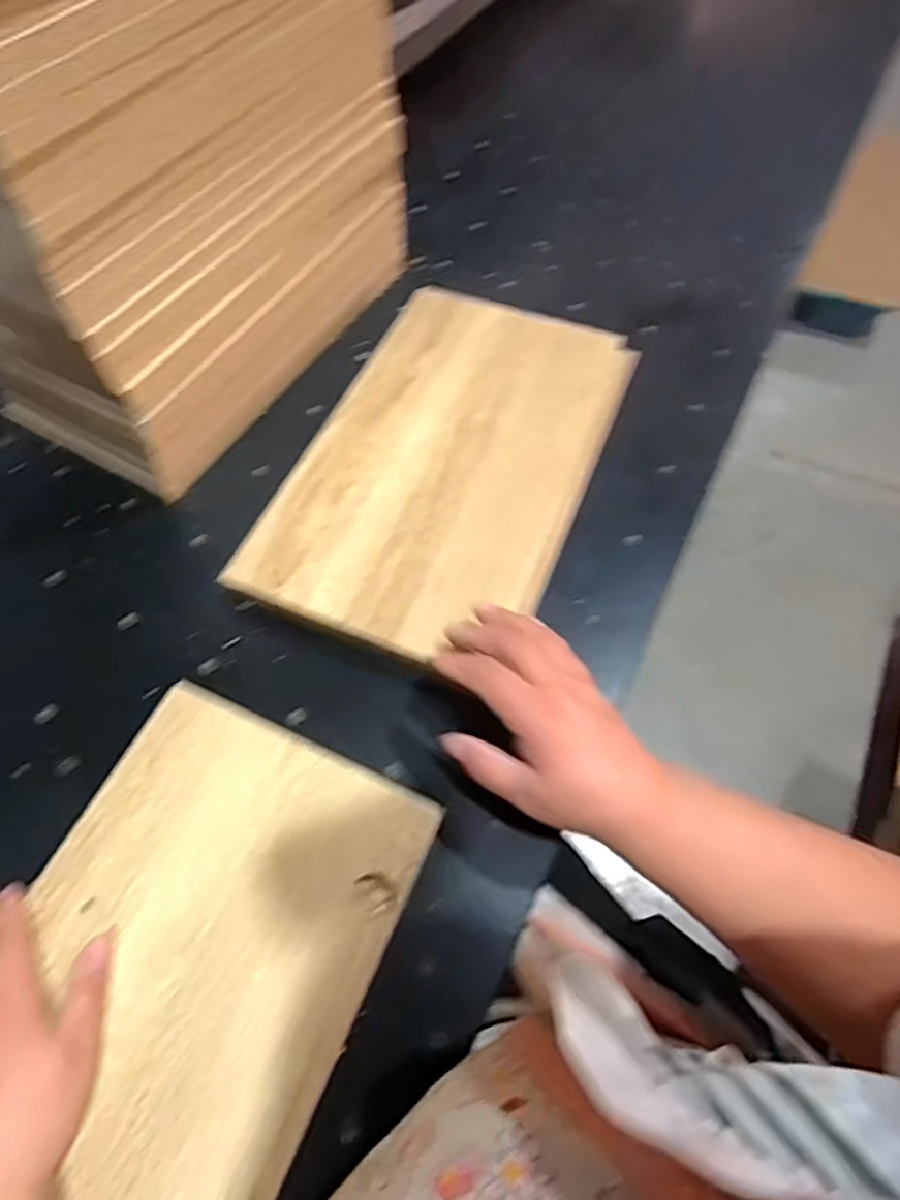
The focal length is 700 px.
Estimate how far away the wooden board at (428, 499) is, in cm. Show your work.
Endpoints: (498, 303), (360, 640)
True size ≈ 29.1 cm
Size in pixels = √((498 − 360)² + (640 − 303)²) = 364 px
Distance = focal length × true size ÷ size in pixels = 700 × 29.1 ÷ 364 = 56.0 cm
